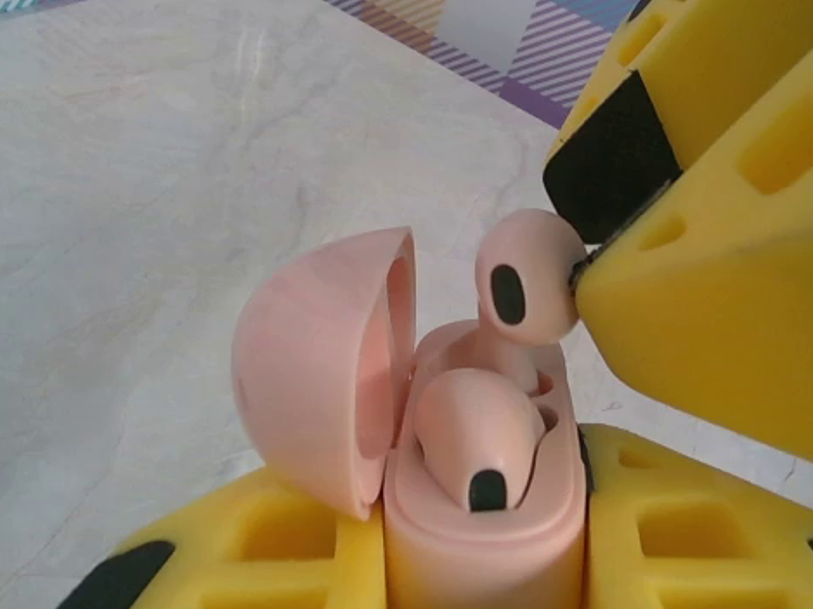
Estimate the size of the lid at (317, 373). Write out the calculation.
Actual size ≈ 2.7 cm
Opposite edges: (298, 485), (342, 239)
Size in pixels = √((342 - 298)² + (485 - 239)²) = 250 px
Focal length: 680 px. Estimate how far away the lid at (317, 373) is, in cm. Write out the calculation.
Depth = focal length × actual size / size in pixels = 680 × 2.7 / 250 = 7.3 cm
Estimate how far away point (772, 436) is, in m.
0.065
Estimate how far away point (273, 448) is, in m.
0.068
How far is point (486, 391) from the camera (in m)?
0.074
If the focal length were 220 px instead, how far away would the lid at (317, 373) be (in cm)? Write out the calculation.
Depth = focal length × actual size / size in pixels = 220 × 2.7 / 250 = 2.4 cm
